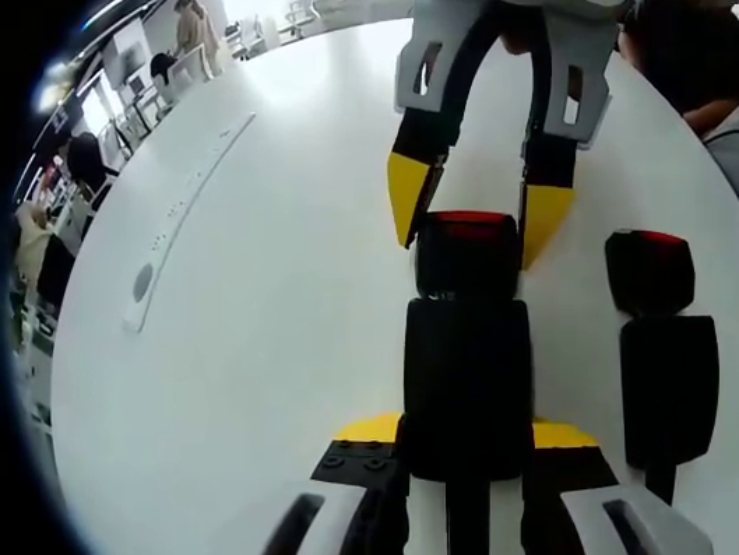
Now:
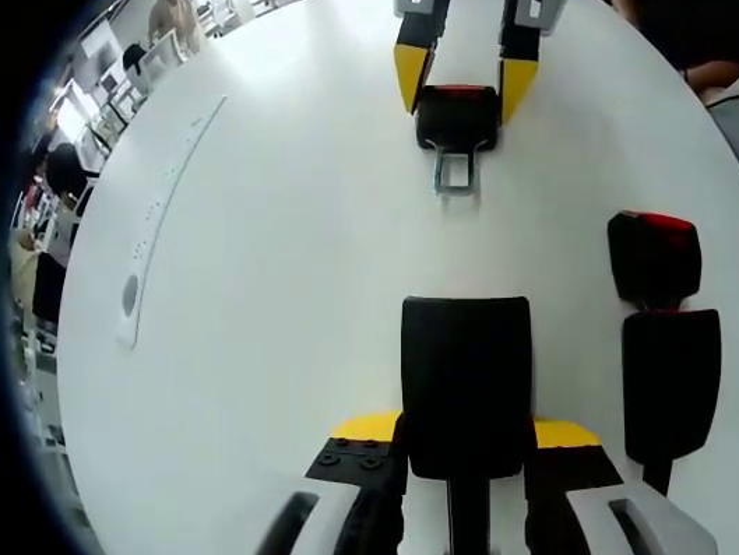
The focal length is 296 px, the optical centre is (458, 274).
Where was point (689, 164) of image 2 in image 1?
[683, 192]
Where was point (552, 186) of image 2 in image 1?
hidden
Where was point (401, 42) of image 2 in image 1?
moved
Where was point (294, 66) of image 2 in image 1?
[317, 94]
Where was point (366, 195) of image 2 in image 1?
[382, 212]
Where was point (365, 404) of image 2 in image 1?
[367, 406]
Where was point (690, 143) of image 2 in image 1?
[685, 173]
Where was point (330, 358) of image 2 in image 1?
[336, 358]
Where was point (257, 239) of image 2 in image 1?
[275, 246]
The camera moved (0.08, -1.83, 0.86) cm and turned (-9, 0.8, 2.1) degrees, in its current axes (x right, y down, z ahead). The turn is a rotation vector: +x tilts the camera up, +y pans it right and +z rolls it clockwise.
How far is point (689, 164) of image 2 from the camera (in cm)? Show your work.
Same point in image 1: (683, 192)
Lens distortion: too large to triangulate
Depth by eye: about 17.3 cm
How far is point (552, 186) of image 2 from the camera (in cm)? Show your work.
Same point in image 1: hidden, so can't triangulate
Depth by eye: about 16.1 cm
